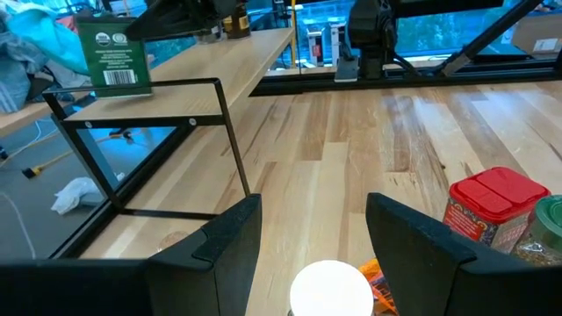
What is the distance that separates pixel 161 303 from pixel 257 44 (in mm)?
492

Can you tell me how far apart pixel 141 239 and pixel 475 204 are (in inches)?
14.16

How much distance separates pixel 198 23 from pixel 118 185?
26.1cm

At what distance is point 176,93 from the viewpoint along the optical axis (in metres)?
0.32

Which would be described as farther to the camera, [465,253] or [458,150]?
[458,150]

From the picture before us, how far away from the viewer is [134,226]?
1.227 feet

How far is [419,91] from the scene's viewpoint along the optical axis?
0.60m

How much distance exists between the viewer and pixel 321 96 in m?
0.64

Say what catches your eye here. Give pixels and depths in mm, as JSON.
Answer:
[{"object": "white-capped bottle", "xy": [332, 288], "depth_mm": 155}]

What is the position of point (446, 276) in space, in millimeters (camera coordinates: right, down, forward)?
(35, 25, 60)

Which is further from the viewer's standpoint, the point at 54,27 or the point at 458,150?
the point at 54,27

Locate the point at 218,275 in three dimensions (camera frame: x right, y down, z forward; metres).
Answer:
(-0.014, 0.025, 0.061)

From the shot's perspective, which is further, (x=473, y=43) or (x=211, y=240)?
(x=473, y=43)

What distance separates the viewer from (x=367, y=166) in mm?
413

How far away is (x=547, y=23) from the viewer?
250.8 cm

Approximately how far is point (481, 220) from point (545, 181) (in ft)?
0.67

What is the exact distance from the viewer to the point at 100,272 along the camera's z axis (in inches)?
1.40

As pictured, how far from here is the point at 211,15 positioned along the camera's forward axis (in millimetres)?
303
